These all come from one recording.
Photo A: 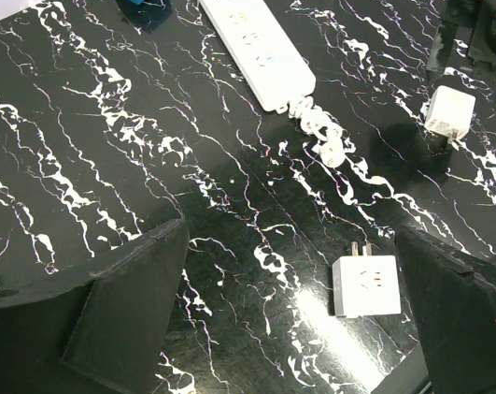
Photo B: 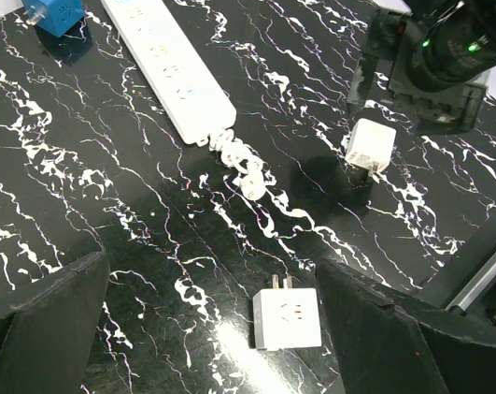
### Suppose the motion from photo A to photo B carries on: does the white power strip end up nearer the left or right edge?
left

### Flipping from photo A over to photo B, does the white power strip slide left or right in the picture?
left

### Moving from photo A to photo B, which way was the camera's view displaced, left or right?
right

